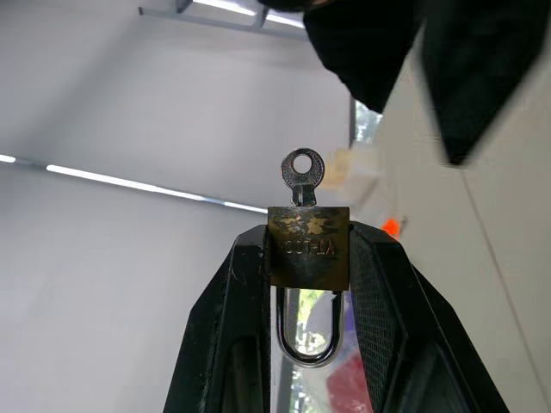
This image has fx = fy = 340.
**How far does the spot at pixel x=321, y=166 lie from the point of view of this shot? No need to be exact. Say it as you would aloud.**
Ten centimetres

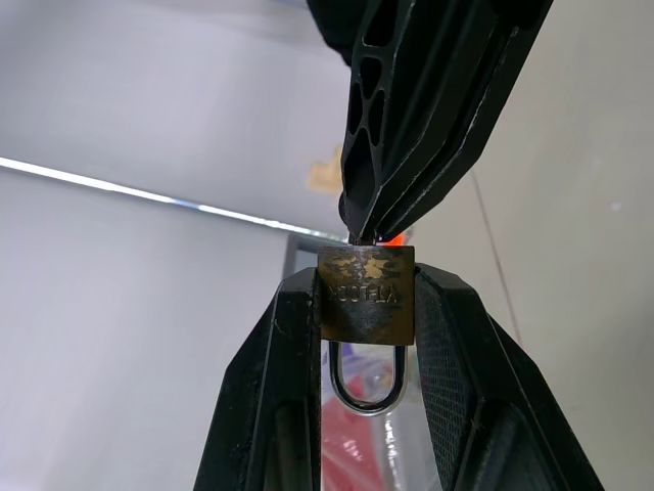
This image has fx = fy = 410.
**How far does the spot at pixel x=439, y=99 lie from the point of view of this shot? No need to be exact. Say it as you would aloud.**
Seven centimetres

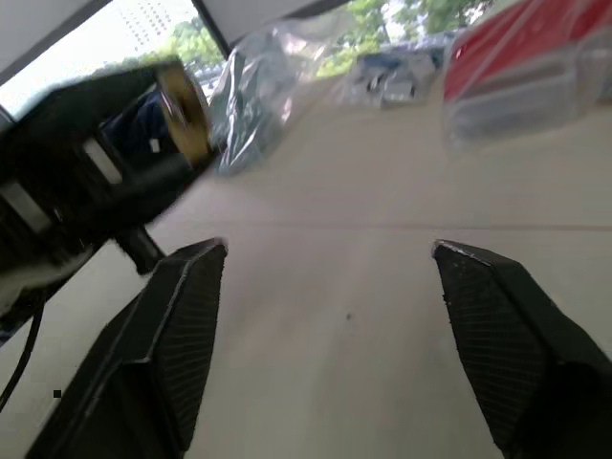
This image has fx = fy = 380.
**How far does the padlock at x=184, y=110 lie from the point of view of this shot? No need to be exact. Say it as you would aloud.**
Eleven centimetres

